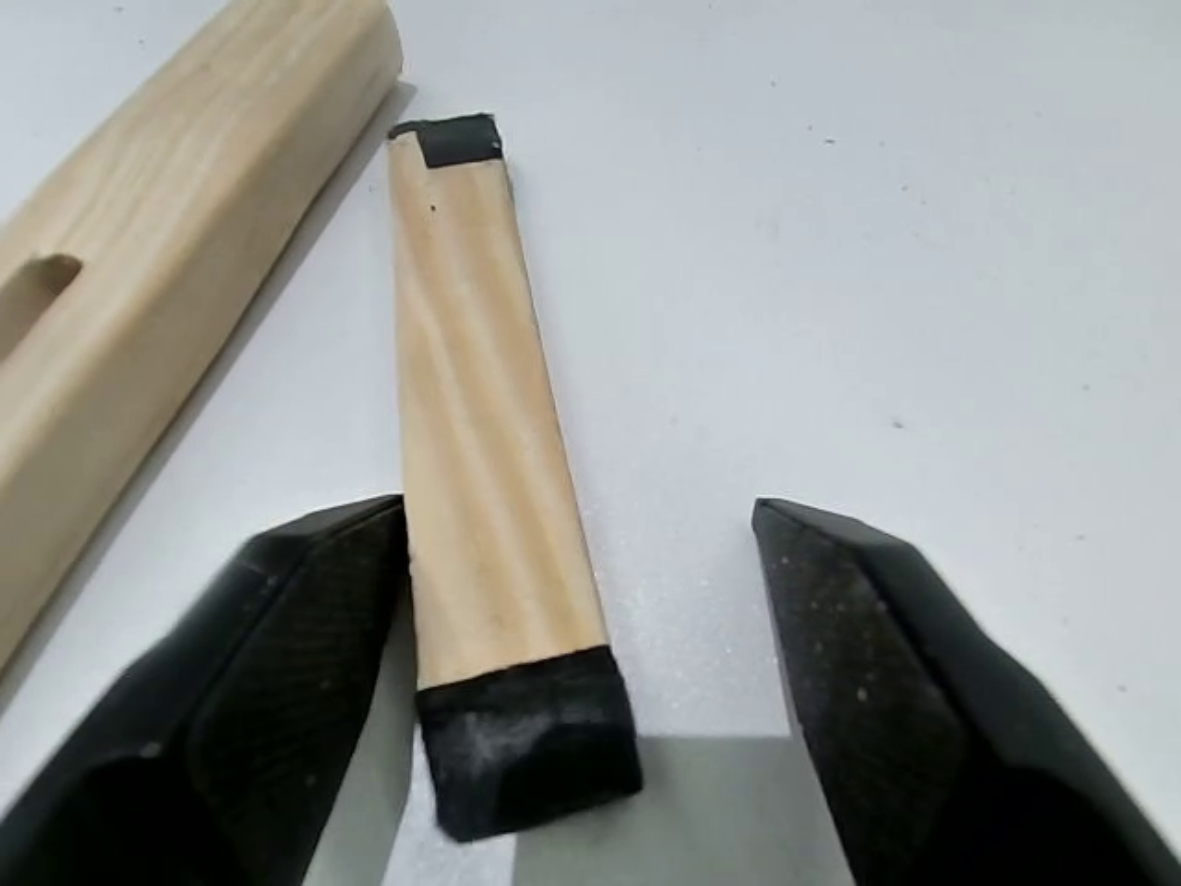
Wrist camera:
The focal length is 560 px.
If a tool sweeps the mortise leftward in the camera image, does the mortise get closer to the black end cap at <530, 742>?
No.
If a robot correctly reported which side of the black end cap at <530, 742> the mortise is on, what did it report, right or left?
Left.
